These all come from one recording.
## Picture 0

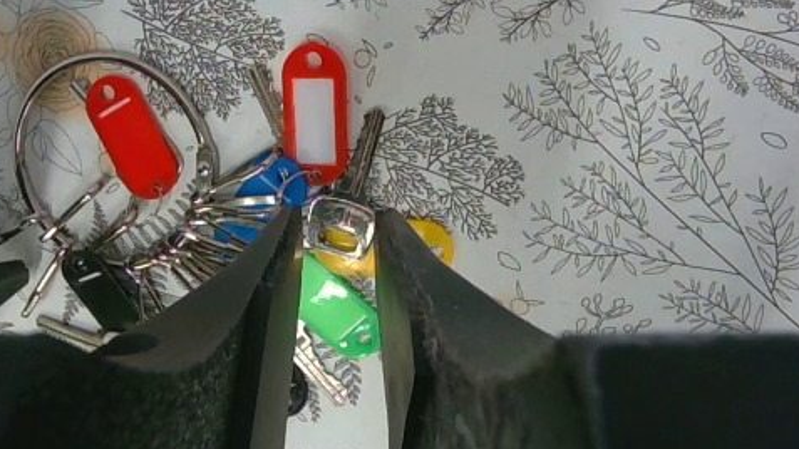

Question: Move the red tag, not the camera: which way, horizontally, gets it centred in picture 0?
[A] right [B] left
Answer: A

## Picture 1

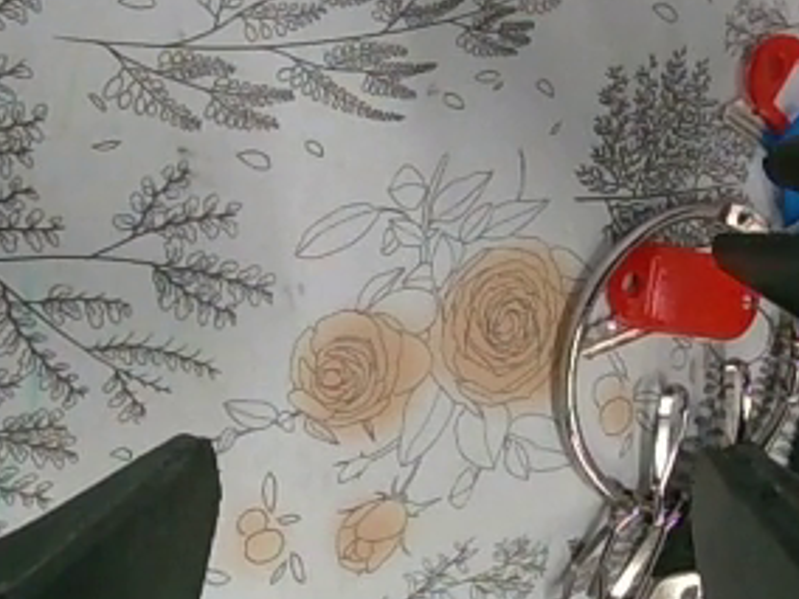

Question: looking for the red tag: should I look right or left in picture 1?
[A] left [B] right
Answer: B

